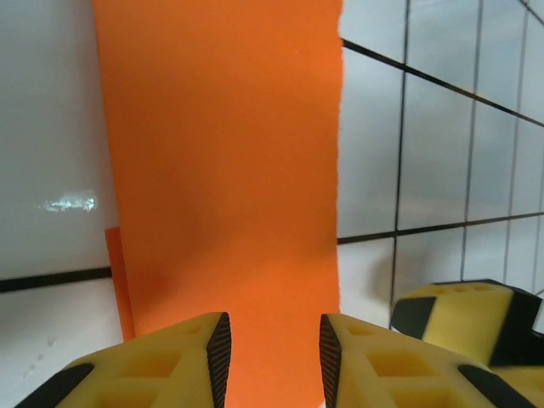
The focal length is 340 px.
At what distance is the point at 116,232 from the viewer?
0.108 metres

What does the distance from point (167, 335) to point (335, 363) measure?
0.126 feet

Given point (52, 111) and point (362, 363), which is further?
point (52, 111)

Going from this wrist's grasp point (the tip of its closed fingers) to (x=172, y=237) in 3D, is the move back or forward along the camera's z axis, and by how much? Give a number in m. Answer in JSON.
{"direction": "forward", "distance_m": 0.025}

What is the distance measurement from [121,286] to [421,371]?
0.299 ft

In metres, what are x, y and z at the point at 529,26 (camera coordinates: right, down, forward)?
(0.251, -0.173, 0.323)

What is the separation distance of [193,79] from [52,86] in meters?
0.044

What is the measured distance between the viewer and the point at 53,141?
3.78 inches

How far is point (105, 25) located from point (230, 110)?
48mm

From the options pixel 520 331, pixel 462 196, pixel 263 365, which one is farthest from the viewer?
pixel 462 196

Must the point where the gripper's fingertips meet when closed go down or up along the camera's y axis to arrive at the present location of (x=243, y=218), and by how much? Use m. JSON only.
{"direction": "up", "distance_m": 0.029}

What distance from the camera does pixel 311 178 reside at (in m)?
0.159

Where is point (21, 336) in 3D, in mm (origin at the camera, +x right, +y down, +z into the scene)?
(-71, 37, 95)

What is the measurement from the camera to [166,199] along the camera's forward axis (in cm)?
11.7

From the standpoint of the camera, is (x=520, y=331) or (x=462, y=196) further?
(x=462, y=196)

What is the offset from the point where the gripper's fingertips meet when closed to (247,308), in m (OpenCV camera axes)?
(-0.011, 0.009, 0.047)

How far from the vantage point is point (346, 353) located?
0.223ft

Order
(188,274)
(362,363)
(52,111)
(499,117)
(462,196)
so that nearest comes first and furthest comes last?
(362,363) < (52,111) < (188,274) < (462,196) < (499,117)

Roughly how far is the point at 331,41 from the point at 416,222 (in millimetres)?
129

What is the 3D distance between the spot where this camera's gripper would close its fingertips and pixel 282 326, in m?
0.064

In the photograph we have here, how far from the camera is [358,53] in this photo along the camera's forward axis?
17.3 centimetres

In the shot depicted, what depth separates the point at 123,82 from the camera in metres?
0.105

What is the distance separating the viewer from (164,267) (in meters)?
0.118

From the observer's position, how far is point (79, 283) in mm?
103

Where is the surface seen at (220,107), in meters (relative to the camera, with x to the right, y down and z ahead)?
(-0.019, -0.037, 0.127)

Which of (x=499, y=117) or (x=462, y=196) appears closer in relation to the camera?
(x=462, y=196)

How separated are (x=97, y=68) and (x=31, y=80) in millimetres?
18
